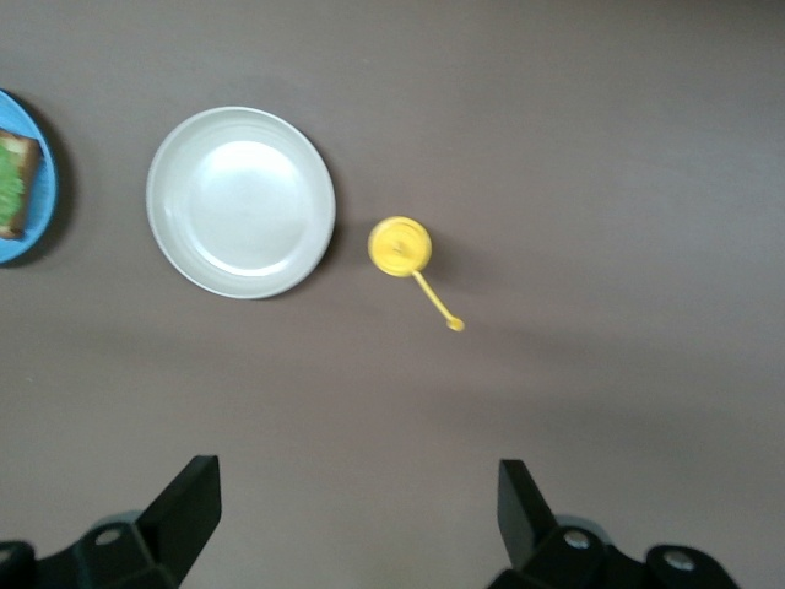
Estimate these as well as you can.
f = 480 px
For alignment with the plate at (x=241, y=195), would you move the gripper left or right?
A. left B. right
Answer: A. left
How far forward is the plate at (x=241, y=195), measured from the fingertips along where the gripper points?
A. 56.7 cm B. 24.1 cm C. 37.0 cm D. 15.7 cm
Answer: C. 37.0 cm
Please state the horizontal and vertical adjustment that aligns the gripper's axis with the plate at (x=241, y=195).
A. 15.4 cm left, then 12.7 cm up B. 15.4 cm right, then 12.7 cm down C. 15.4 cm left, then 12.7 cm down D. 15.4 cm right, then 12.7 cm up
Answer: A. 15.4 cm left, then 12.7 cm up
